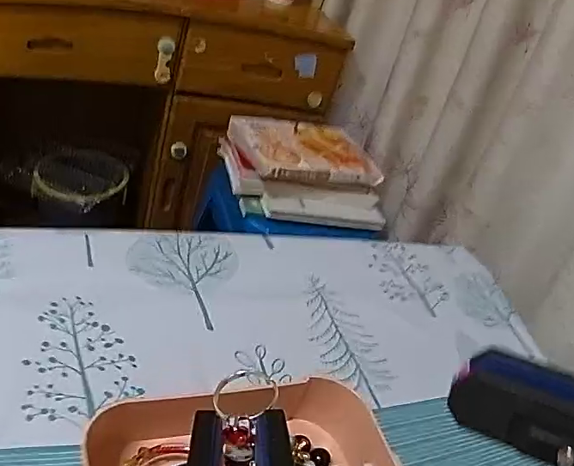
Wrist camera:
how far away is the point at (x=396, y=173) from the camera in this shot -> Around 1014 mm.
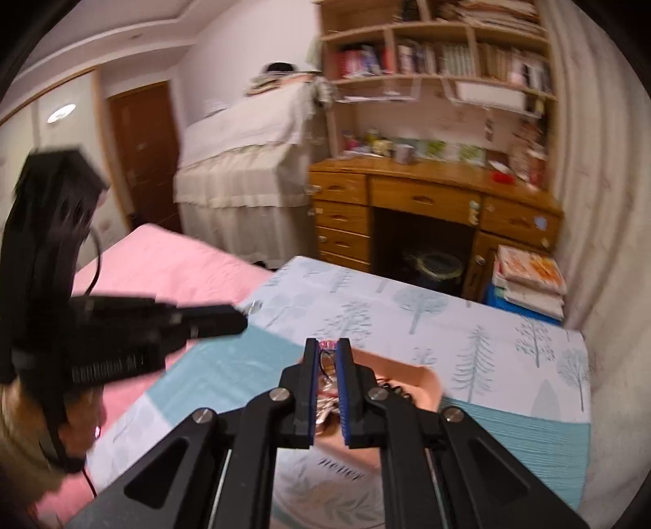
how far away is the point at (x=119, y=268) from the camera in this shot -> Around 1008 mm.
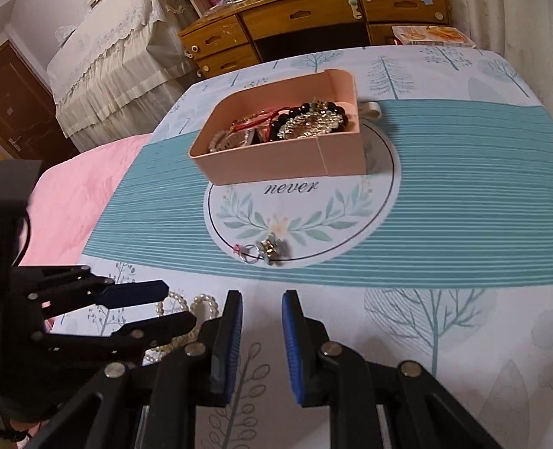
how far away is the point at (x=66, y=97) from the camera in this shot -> Around 1422 mm.
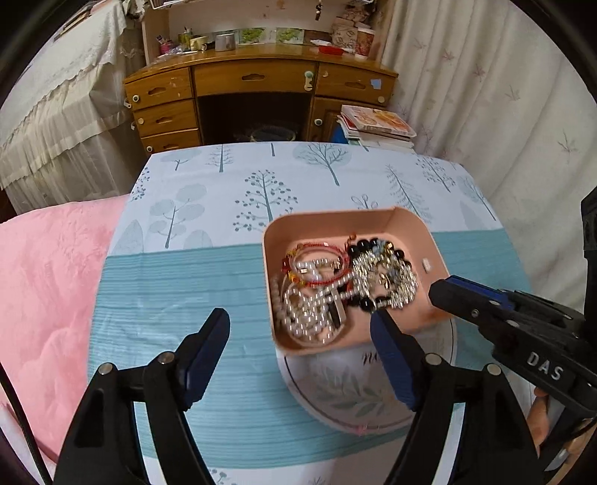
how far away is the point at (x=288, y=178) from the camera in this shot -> Around 314 mm.
